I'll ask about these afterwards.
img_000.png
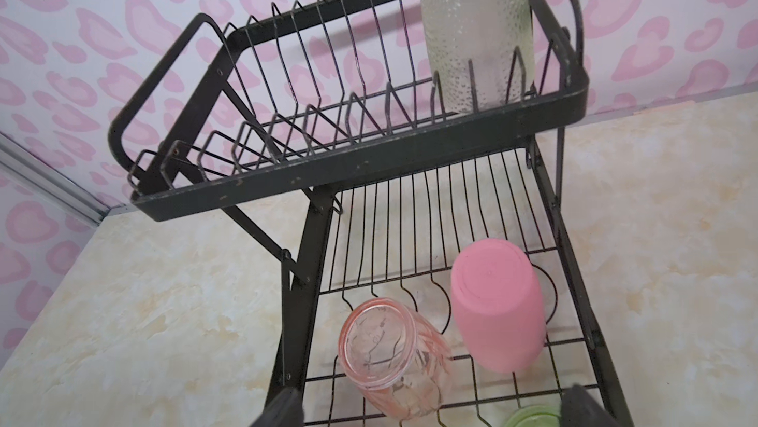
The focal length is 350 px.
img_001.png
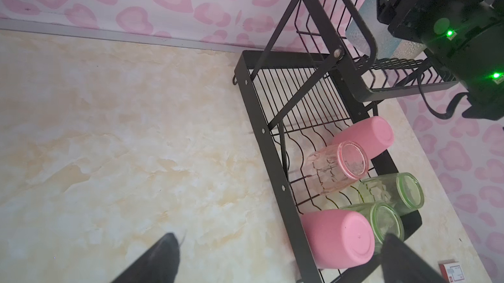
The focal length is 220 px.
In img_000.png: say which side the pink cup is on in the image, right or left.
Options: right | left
right
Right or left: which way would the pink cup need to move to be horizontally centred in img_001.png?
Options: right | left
left
